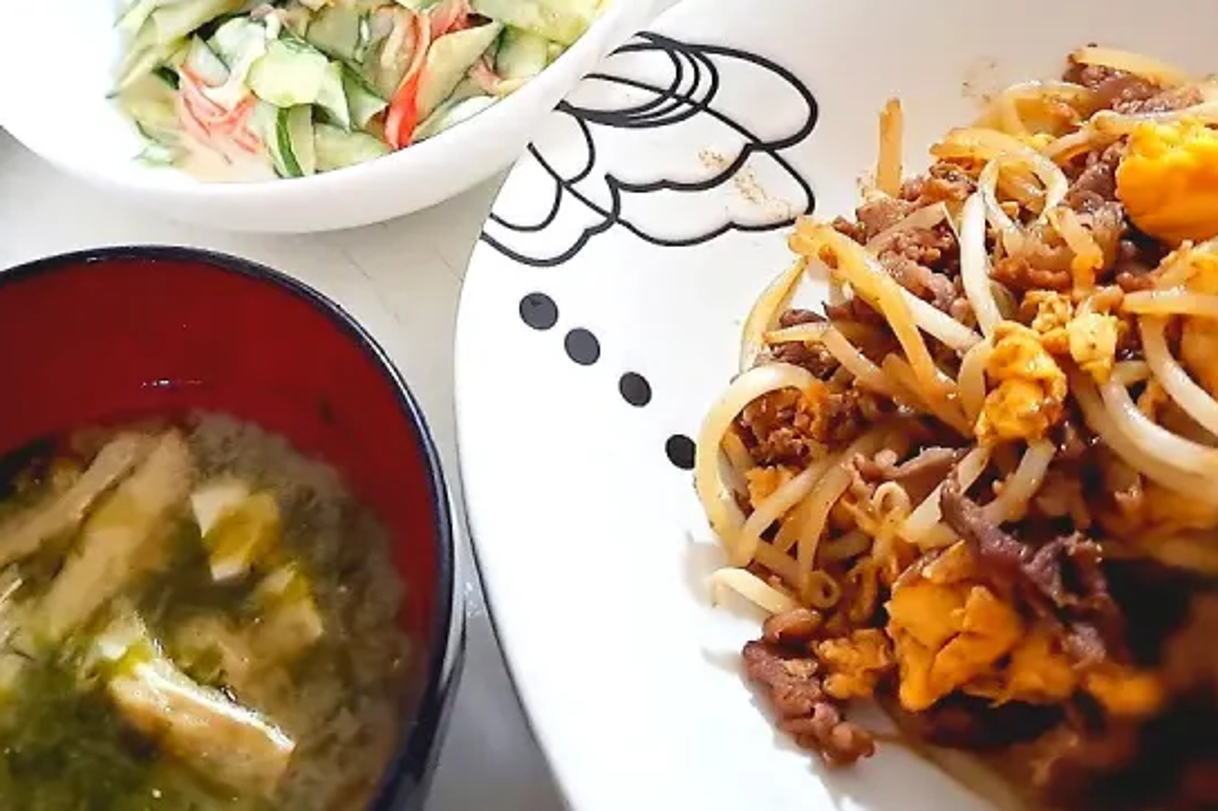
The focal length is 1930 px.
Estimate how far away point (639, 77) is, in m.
0.302
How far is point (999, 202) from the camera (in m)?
0.281
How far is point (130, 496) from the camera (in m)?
0.313
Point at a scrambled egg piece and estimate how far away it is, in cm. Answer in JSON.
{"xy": [970, 639], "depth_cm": 24.9}
